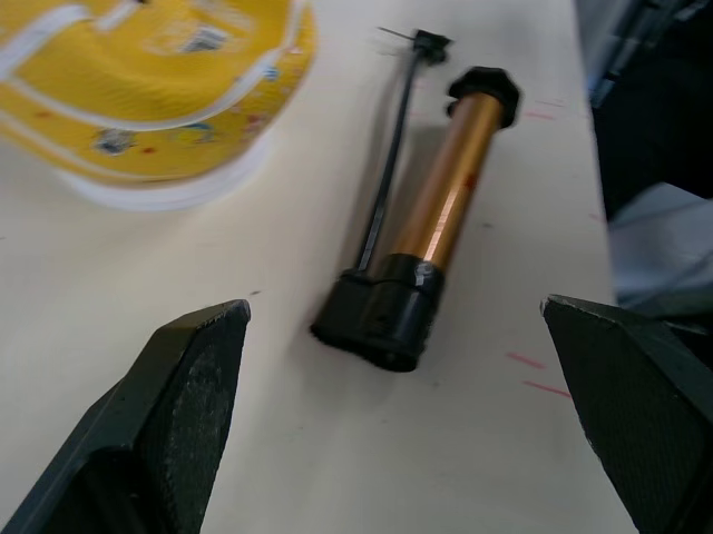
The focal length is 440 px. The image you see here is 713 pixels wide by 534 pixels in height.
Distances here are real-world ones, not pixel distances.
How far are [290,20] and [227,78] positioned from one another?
0.202 feet

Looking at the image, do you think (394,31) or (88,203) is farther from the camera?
(394,31)

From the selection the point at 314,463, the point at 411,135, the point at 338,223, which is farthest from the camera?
the point at 411,135

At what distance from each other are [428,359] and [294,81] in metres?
0.13

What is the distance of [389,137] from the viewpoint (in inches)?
10.26

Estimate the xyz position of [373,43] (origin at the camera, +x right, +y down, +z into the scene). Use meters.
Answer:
(0.016, -0.170, 0.331)

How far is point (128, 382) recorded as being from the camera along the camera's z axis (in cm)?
6.3

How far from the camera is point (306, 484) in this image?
141 millimetres

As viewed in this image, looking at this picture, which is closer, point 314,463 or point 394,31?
point 314,463

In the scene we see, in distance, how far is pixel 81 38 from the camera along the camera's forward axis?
13.4cm

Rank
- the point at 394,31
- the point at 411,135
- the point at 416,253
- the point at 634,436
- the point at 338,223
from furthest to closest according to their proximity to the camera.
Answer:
the point at 394,31
the point at 411,135
the point at 338,223
the point at 416,253
the point at 634,436

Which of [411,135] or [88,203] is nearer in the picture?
[88,203]

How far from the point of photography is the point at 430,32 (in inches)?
13.96

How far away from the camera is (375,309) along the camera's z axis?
6.56 inches

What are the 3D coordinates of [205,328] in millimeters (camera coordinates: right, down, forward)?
(-26, 11, 76)

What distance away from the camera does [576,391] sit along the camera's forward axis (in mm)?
88

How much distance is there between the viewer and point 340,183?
23.4 centimetres

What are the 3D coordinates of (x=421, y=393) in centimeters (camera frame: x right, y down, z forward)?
(2.6, 4.8, 16.6)

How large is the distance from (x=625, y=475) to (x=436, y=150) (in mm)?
214

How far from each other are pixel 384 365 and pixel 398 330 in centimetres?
2.0

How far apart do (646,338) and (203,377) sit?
0.244 ft

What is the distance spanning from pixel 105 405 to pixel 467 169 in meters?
0.19

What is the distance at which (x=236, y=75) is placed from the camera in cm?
16.6
